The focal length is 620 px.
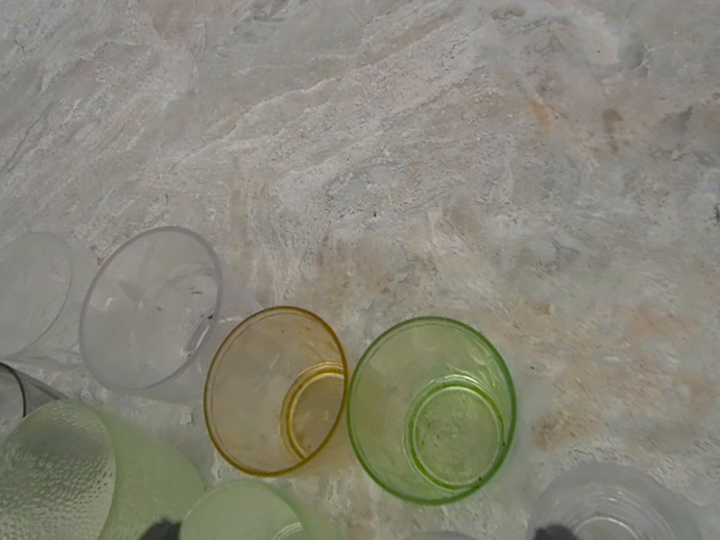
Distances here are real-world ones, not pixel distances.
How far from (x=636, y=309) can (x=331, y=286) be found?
0.590 ft

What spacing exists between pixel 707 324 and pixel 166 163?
1.248 feet

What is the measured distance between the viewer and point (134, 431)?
31.8cm

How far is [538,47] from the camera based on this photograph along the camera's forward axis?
0.412 meters

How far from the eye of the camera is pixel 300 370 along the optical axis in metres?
0.378

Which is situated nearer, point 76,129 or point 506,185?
point 506,185

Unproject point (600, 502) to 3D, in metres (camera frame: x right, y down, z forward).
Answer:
(0.111, 0.100, 0.299)

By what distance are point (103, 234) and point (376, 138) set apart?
22.1cm

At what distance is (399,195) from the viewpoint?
40.6 cm

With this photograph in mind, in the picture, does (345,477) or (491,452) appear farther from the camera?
(345,477)

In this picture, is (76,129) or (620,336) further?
(76,129)

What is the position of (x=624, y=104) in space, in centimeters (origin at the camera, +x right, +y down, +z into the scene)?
(16.5, -9.8, 37.9)

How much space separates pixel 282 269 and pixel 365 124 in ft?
0.370

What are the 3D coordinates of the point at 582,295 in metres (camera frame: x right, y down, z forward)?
(0.123, 0.012, 0.348)

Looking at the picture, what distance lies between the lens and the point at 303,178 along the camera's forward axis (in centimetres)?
43.4

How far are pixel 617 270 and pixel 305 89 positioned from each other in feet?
0.836

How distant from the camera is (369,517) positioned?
34.5cm

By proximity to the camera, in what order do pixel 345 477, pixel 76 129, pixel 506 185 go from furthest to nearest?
pixel 76 129, pixel 506 185, pixel 345 477

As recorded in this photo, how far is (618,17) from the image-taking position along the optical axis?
40.0 cm

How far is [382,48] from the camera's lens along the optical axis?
0.452m

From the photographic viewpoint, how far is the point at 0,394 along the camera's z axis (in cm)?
37.1

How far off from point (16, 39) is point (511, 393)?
0.585 meters

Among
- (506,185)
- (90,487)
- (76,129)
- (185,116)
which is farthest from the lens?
(76,129)
